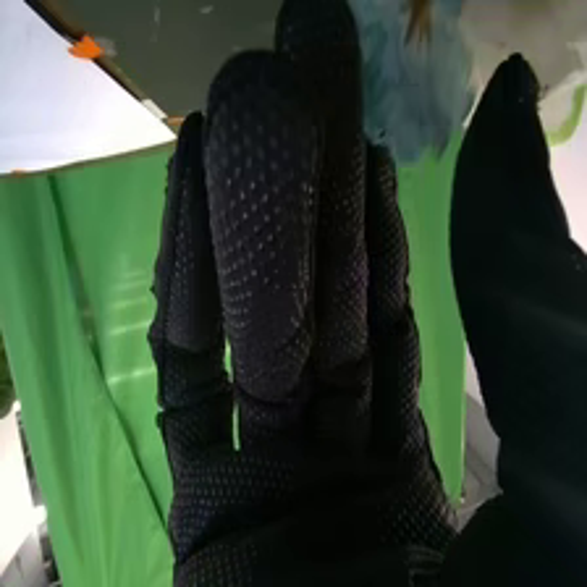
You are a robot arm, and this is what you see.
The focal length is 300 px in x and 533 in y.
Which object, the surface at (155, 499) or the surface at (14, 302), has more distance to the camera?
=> the surface at (155, 499)
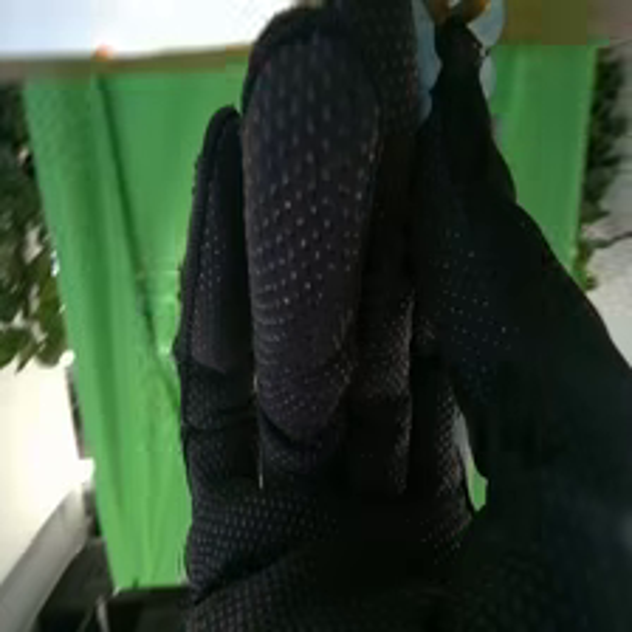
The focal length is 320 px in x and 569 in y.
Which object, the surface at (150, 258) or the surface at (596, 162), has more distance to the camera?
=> the surface at (596, 162)
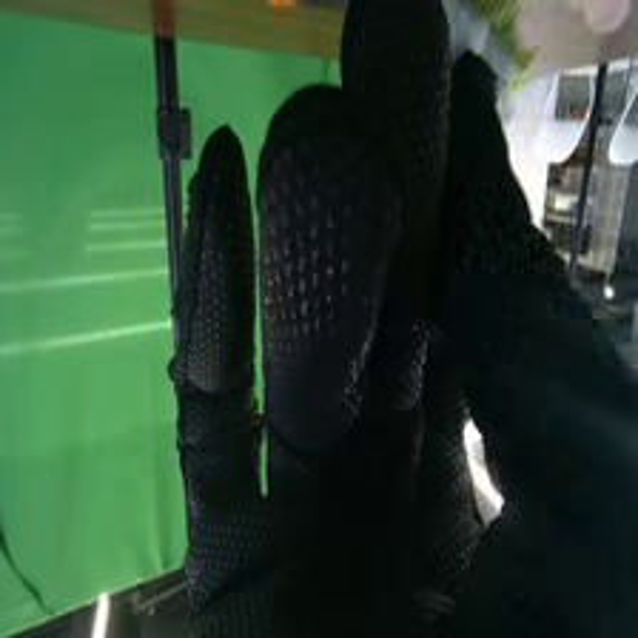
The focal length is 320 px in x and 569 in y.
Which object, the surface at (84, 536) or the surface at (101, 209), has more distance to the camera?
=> the surface at (84, 536)
